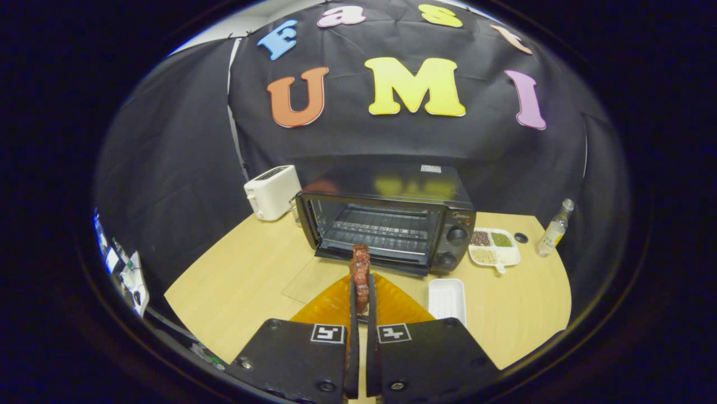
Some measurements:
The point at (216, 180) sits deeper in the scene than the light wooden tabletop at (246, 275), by 32.0 cm.
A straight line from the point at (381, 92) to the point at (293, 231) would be 63.8 cm long.
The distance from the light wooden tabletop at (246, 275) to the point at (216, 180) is 66.1 cm.
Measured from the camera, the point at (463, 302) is 22.8 cm away.
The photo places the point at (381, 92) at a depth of 53.2 cm.
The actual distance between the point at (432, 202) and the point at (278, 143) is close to 75.9 cm.
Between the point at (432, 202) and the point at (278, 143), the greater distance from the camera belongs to the point at (278, 143).
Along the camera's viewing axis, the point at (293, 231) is 54.9 cm out.
